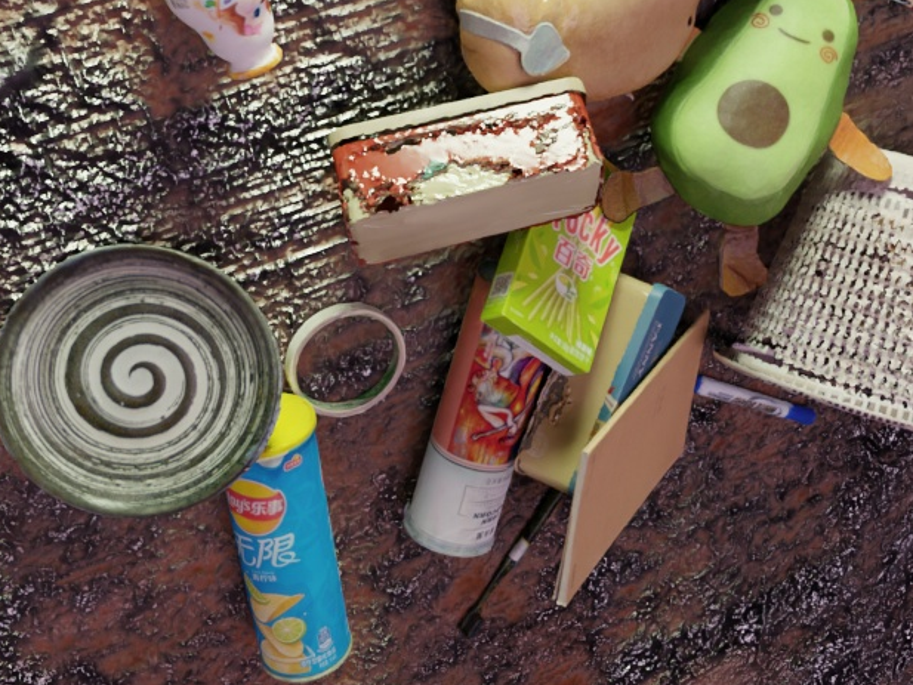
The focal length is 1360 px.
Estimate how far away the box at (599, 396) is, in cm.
101.1
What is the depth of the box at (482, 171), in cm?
87.2
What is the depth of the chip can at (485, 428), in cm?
100.2
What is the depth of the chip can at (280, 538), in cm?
96.6
